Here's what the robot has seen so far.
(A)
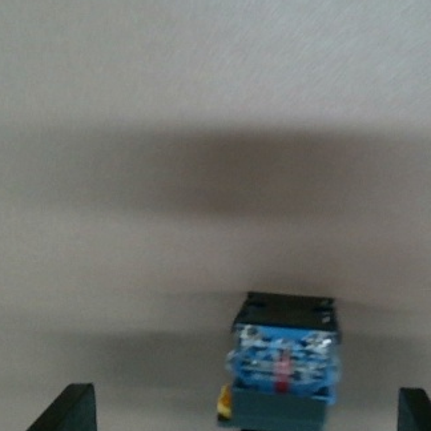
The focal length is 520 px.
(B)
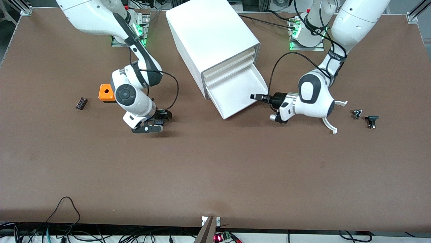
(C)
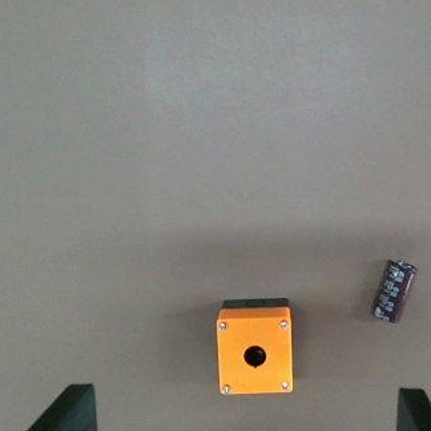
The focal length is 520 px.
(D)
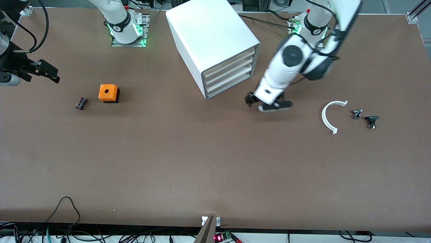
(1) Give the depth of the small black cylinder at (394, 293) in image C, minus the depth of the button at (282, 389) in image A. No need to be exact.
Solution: 15 inches
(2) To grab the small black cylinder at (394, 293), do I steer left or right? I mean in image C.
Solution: Right
